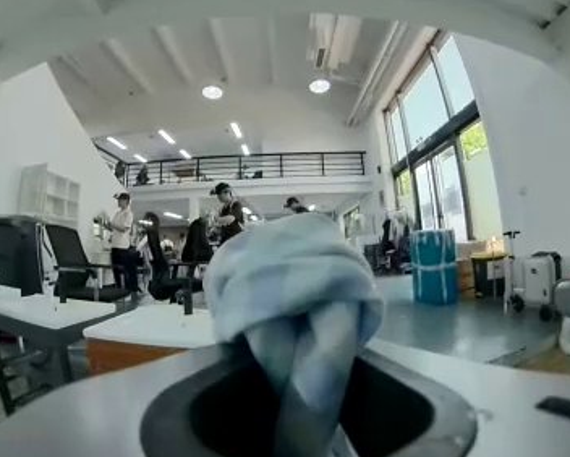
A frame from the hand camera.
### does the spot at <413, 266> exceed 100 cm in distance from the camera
yes

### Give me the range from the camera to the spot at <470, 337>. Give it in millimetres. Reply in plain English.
From the lens, the spot at <470, 337> is about 1522 mm away.

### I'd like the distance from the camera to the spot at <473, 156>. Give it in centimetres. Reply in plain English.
Looking through the camera, the spot at <473, 156> is about 320.4 cm away.

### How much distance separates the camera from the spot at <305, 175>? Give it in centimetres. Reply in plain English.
The estimated depth of the spot at <305, 175> from the camera is 682.5 cm.

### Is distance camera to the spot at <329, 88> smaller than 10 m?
yes

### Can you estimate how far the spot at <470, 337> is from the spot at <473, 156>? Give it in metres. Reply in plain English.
As the crow flies, the spot at <473, 156> to the spot at <470, 337> is 3.081 m.

